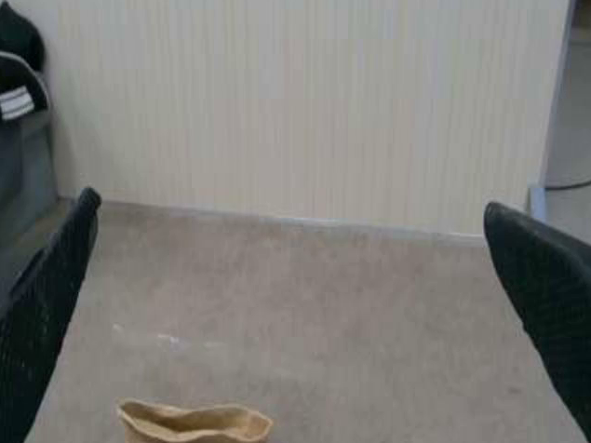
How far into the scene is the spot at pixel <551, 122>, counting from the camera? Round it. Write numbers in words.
one hundred one centimetres

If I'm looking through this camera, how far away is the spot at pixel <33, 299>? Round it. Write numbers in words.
nine centimetres

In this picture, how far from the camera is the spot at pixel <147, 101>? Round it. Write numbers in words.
one hundred twelve centimetres

